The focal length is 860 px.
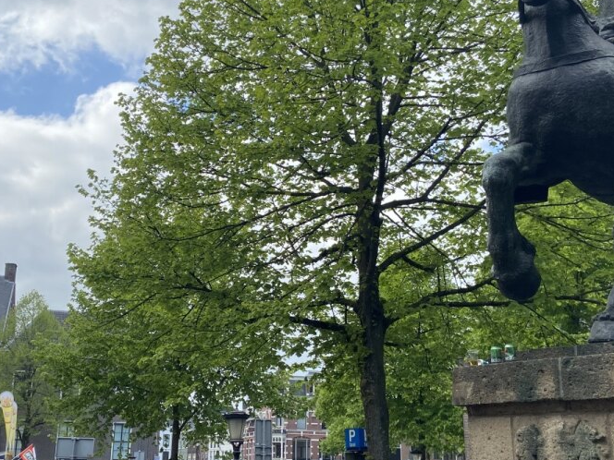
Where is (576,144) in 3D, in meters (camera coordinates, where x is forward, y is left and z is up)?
(4.98, -1.53, 0.48)

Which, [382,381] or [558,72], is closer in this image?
[558,72]

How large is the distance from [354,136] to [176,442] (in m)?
17.5

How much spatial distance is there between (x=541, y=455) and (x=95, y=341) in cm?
1939

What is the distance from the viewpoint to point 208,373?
16.9 m

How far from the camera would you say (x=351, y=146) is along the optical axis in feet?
41.7

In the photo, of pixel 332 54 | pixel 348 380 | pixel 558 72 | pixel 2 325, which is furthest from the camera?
pixel 2 325

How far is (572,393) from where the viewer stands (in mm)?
4444

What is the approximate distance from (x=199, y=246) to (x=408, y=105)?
3.88 metres

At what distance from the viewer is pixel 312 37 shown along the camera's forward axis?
1229cm

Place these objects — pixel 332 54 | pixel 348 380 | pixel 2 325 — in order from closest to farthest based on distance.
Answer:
pixel 332 54, pixel 348 380, pixel 2 325

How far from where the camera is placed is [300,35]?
12675mm

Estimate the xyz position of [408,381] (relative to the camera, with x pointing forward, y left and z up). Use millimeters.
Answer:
(17532, -2057, -3086)

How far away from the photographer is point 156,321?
14591 millimetres

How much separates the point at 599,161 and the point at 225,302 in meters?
8.83

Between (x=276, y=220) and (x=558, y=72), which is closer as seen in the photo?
(x=558, y=72)

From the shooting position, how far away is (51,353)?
25.1 metres

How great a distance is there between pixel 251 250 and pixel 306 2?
3.87 metres

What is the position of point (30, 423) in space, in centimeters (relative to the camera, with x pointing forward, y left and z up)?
(5448, 1796, -1257)

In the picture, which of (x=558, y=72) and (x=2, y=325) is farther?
(x=2, y=325)

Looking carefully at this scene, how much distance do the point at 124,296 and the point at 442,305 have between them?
5.14 m

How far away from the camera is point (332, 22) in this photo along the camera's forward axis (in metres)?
12.3

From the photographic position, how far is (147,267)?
13.7m
